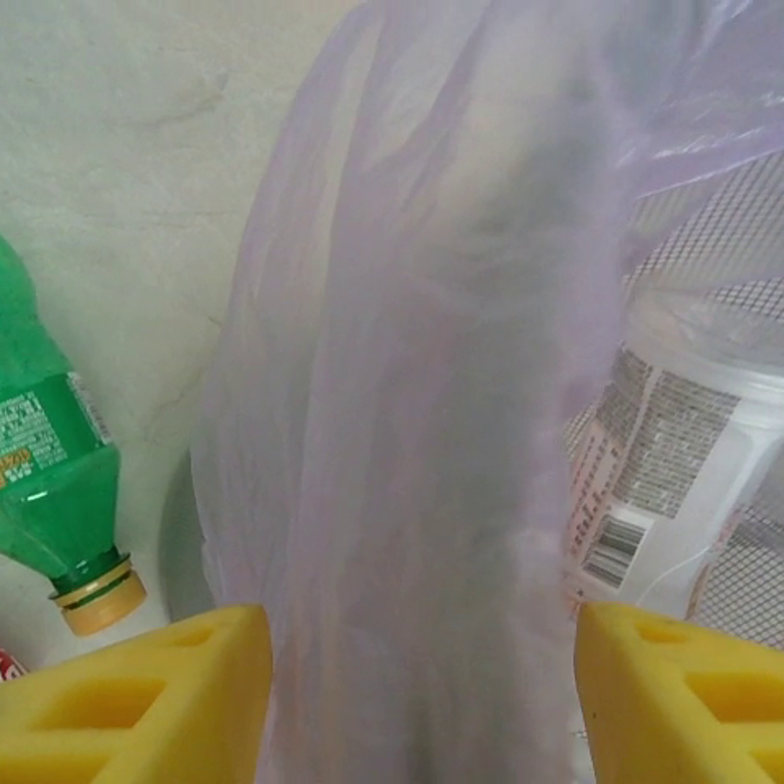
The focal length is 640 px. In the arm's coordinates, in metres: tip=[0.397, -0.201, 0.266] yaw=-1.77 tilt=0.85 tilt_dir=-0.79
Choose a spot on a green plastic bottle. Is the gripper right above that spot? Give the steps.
Green plastic bottle: at (10, 445)
Going straight down, the gripper lands at: (135, 570)
Gap right in the picture ≈ -0.054 m
Gap up in the picture ≈ 0.046 m
Picture right, in the arm's axes = (cos(yaw), sin(yaw)) = (cos(-1.77), sin(-1.77)) = (-0.198, -0.980)
Picture up, in the arm's axes = (-sin(yaw), cos(yaw)) = (0.980, -0.198)
Move = gap right × picture right + gap up × picture up = -0.054 × (-0.198, -0.980) + 0.046 × (0.980, -0.198) = (0.056, 0.044) m
New position = tip + move = (0.397, -0.201) + (0.056, 0.044) = (0.453, -0.157) m
Distance to move = √(0.056² + 0.044²) = 0.071 m
Lined up (within 0.02 m)? 0.071 ≥ 0.02, so no
